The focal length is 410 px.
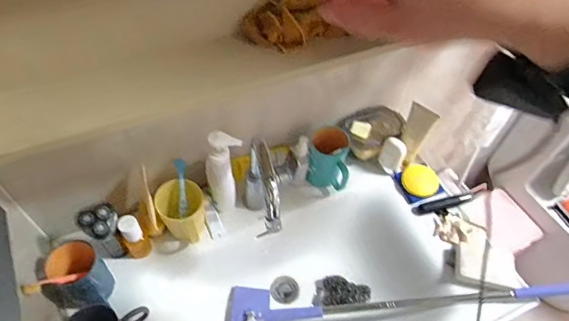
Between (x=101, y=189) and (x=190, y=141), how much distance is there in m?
0.202

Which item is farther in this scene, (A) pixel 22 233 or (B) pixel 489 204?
(B) pixel 489 204

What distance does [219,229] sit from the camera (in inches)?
32.50

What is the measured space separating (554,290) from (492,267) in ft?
0.348

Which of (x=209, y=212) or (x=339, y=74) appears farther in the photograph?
(x=339, y=74)

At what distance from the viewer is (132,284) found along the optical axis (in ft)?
2.563

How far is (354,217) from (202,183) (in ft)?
1.158

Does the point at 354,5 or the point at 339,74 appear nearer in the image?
the point at 354,5

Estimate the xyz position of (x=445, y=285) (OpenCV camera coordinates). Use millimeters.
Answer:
(317, 245, 793)

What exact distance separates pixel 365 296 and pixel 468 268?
0.213 metres

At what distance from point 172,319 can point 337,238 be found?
1.292 ft

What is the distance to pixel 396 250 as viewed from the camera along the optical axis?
2.880 ft

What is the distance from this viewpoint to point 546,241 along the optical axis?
1.402 metres

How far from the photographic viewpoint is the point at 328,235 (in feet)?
3.059

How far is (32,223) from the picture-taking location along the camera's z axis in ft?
2.361

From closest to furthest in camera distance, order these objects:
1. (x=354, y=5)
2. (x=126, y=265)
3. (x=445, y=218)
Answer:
(x=354, y=5)
(x=126, y=265)
(x=445, y=218)

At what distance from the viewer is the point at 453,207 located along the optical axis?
0.877m

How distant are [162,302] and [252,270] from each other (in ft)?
0.671

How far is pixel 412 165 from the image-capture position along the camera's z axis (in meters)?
0.943

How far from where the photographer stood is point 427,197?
0.902m

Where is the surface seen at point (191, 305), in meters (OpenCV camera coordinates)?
(-0.193, 0.302, 0.839)

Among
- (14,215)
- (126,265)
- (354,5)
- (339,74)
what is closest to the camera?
(354,5)

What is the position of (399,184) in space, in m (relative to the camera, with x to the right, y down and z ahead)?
(0.258, 0.055, 0.915)
